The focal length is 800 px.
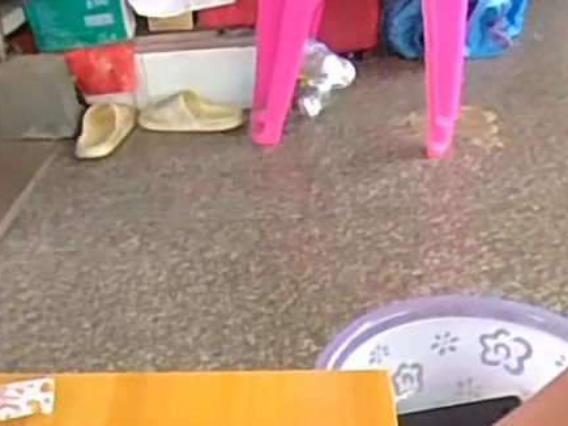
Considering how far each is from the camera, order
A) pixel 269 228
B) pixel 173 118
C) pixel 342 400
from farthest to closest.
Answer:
pixel 173 118, pixel 269 228, pixel 342 400

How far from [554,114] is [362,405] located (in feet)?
5.112

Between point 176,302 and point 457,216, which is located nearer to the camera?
point 176,302

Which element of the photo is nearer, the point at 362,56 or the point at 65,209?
the point at 65,209

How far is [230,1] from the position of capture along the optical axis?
5.854ft

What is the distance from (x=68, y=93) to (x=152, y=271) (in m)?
0.655

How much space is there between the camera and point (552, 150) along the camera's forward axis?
5.739 ft

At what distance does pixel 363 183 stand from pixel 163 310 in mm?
534

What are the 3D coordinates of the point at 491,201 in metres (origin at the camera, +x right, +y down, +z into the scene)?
(0.407, -0.022, 1.580)

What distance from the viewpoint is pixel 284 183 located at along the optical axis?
5.557 feet

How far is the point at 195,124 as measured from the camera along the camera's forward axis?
1859 mm

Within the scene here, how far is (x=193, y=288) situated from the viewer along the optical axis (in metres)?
1.400

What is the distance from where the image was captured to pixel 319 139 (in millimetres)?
1872

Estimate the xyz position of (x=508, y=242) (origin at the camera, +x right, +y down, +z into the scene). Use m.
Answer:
(0.405, 0.053, 1.455)

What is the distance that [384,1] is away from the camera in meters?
2.004

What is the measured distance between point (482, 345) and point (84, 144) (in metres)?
1.226

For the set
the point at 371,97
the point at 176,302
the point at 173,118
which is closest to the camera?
the point at 176,302

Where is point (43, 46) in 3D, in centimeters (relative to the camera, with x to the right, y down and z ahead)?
(-57.8, -40.1, 190.0)

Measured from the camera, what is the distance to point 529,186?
1622mm

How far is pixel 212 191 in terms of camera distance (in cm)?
168.3

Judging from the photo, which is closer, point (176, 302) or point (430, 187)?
point (176, 302)

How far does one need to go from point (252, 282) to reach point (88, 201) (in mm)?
506

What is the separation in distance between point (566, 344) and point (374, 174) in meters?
0.920
